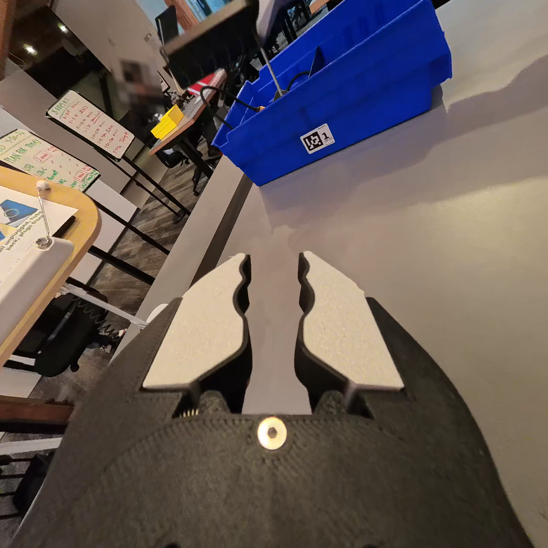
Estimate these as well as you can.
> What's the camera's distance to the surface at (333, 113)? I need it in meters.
0.287
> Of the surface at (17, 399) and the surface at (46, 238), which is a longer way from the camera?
surface at (17, 399)
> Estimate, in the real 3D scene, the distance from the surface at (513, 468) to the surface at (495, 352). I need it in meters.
0.057
